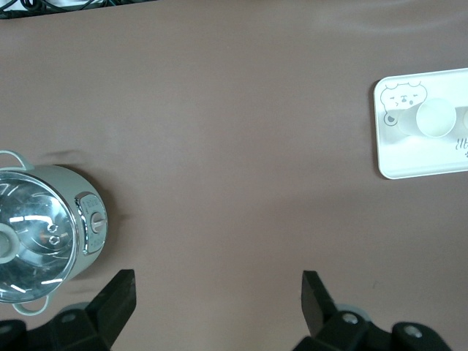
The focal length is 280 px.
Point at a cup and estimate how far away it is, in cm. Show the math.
Location: (436, 118)
Endpoints: (426, 100), (426, 136)
Span in pixels = 136 - 100 = 36 px
Physical span: about 6.9 cm
Distance from the camera = focal length * physical span / span in pixels = 280 * 6.9 / 36 = 53.7 cm
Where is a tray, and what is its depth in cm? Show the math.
Location: (417, 164)
Endpoints: (419, 73), (426, 175)
Span in pixels = sqrt((426 - 419)^2 + (175 - 73)^2) = 102 px
Physical span: about 22.3 cm
Distance from the camera = focal length * physical span / span in pixels = 280 * 22.3 / 102 = 61.2 cm
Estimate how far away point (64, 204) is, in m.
0.495
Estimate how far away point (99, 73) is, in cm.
60.7
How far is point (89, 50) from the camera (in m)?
0.603
